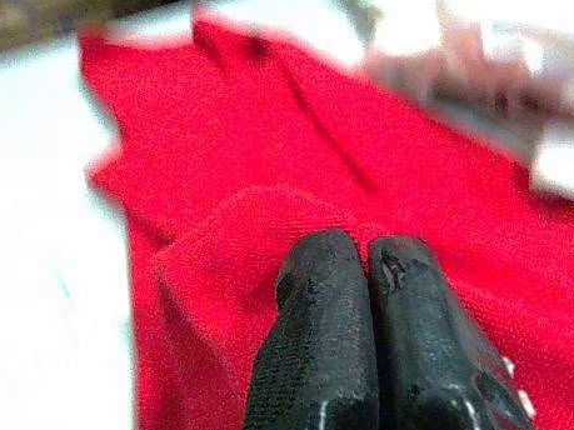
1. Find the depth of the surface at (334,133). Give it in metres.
Around 0.263 m.
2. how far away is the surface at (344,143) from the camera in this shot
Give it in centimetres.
Around 25.6 cm.
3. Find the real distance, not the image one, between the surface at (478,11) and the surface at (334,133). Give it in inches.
Around 3.6 in.
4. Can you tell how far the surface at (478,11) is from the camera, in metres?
Around 0.244 m.
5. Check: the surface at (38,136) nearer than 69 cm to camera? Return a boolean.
True
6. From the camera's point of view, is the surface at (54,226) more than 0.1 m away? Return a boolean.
True
